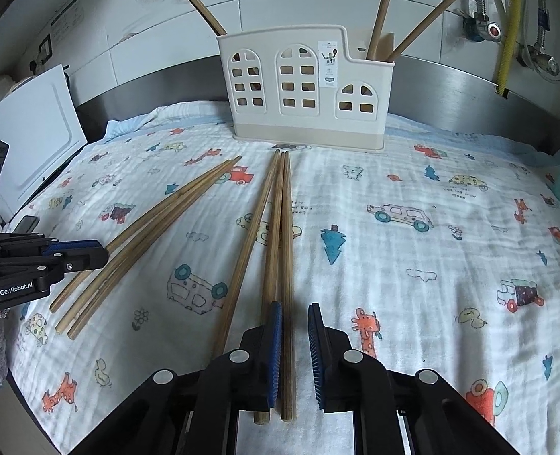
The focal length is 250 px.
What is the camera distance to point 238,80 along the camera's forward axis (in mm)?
252

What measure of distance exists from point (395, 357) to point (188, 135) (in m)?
0.381

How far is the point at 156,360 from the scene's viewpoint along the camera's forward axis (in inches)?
4.52

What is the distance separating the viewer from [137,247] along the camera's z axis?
18.0cm

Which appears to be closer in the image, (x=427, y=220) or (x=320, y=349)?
(x=320, y=349)

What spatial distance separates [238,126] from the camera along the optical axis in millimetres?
300

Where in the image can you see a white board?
(32, 136)

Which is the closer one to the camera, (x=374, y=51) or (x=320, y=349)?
(x=320, y=349)

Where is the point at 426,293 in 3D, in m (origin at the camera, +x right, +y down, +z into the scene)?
(0.091, 0.040, 0.130)

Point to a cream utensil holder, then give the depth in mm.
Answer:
(293, 96), 243 mm

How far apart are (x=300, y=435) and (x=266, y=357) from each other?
0.053 meters

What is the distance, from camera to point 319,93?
0.231 m

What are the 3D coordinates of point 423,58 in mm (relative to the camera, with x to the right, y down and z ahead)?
(227, -285, 284)

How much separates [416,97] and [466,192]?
0.214 metres

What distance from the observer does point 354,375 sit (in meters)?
0.066

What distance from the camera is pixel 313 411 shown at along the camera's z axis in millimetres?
92

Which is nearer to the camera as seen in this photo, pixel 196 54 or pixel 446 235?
pixel 446 235

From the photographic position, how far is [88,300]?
14.7cm

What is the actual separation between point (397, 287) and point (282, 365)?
0.083 m
